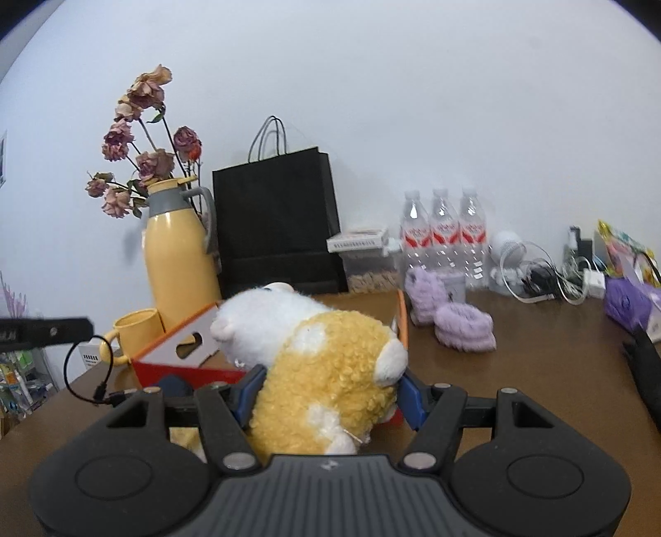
The distance between the lens and the spot at <145, 143> is 0.696 meters.
The distance of the spot at <577, 359> from the spot at <238, 55> is about 0.946 meters.
Looking through the camera, the spot at <437, 303> is about 0.467 meters away.
The range from the camera to the spot at <238, 55> is 0.578 meters.
Of the pair the spot at <498, 94> and the spot at <577, 359>, the one farther out is the spot at <498, 94>.
The z-distance from the camera to the spot at <543, 184> is 0.555 meters.
